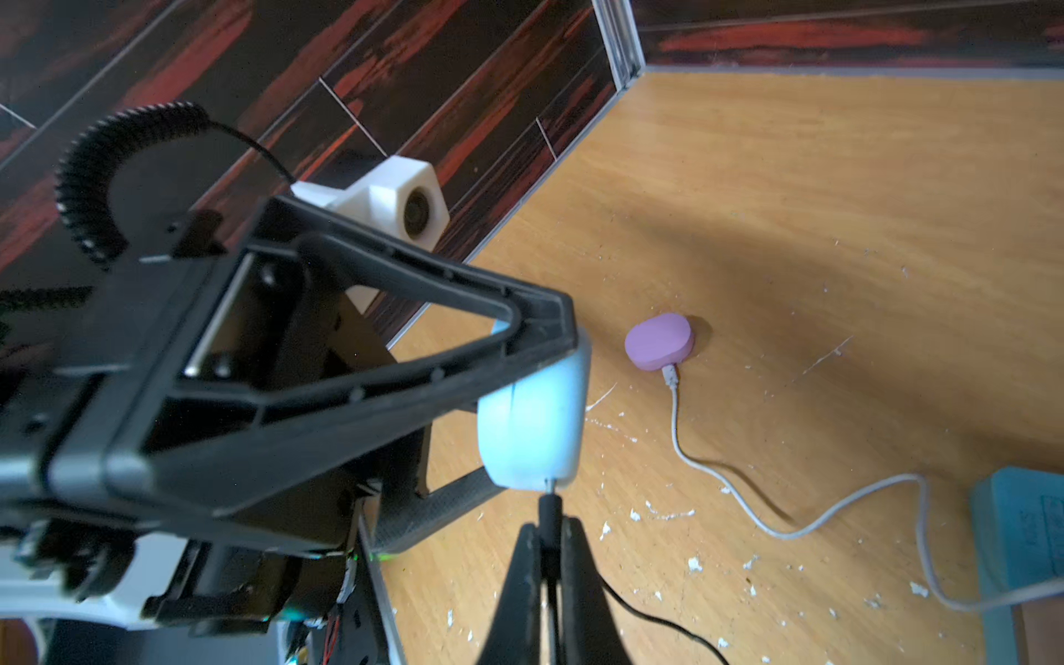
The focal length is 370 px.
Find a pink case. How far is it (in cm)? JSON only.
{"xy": [659, 342], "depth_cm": 32.9}
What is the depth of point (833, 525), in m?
0.235
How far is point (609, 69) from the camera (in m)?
0.667
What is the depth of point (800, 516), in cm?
24.5
